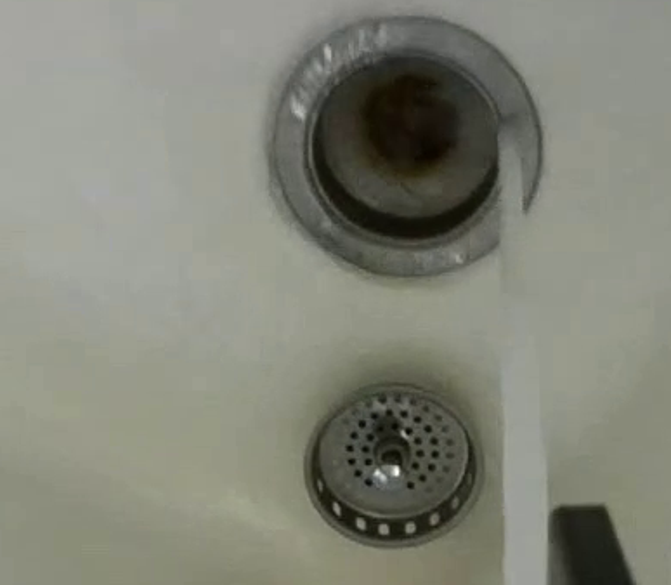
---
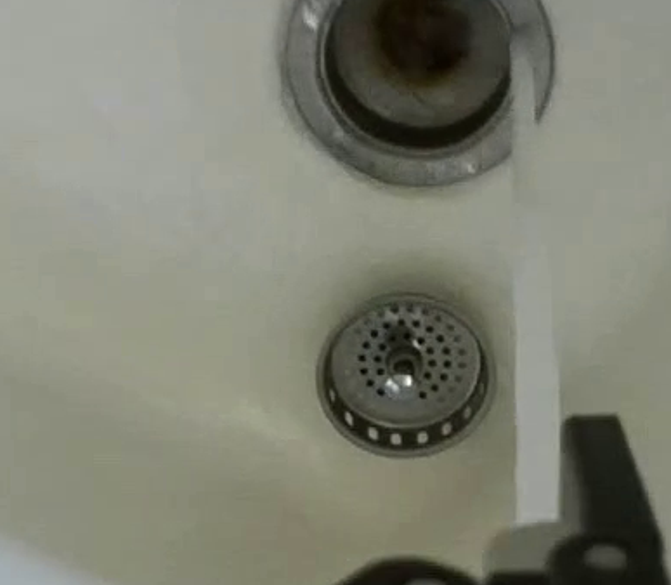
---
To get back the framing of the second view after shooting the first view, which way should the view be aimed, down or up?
down
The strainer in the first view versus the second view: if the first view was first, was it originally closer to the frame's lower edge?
yes
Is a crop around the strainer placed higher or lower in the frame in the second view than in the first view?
higher
